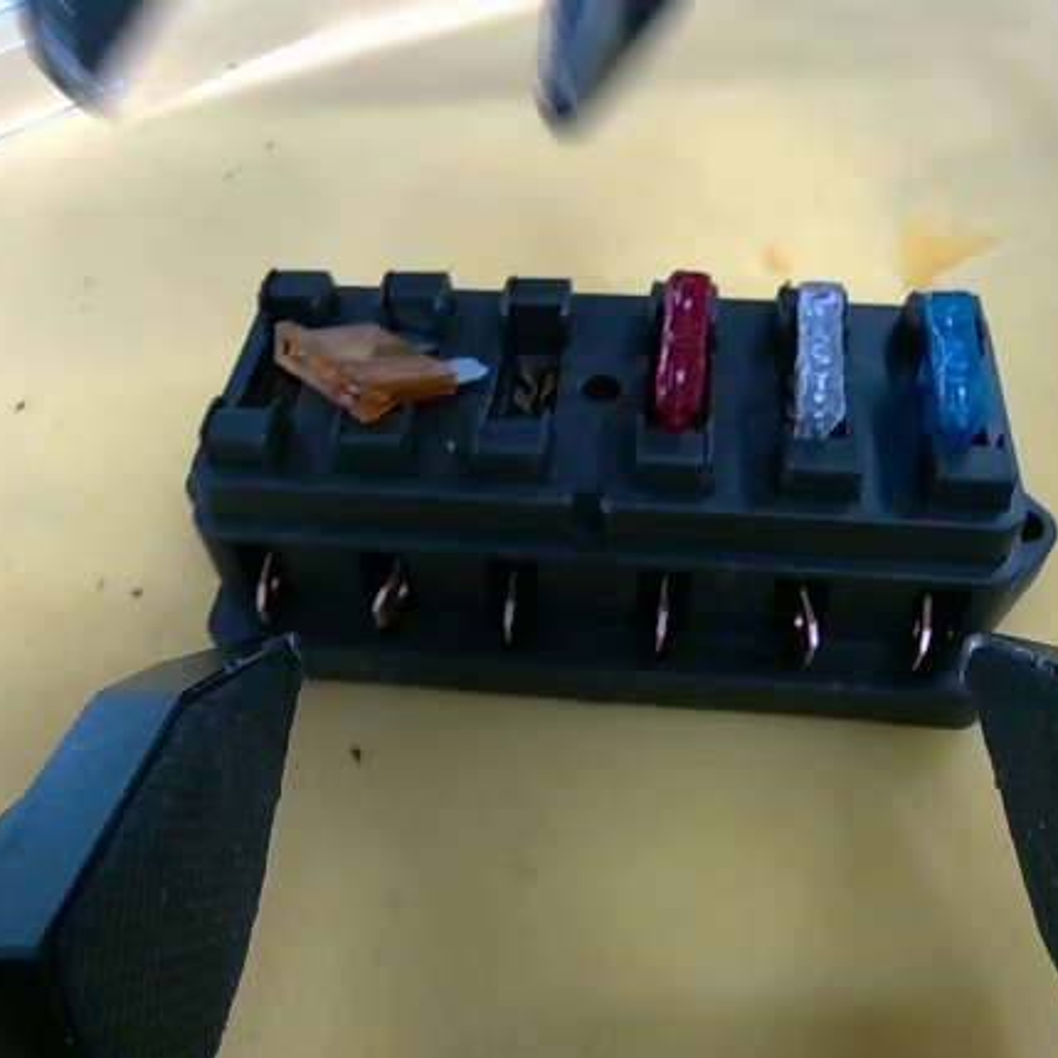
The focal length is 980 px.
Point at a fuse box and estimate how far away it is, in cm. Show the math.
Location: (694, 499)
Edges: (195, 453), (1046, 515)
Apparent size = sqrt((1046 - 195)^2 + (515 - 453)^2) = 853 px
Actual size: about 10.0 cm
Distance from the camera = focal length * actual size / apparent size = 980 * 10.0 / 853 = 11.5 cm
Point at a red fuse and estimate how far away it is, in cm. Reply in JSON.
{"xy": [689, 294], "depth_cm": 11.3}
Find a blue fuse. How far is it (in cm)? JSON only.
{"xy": [950, 381], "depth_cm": 10.4}
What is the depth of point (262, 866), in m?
0.091
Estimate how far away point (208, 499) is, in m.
0.111
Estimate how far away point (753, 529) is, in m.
0.105
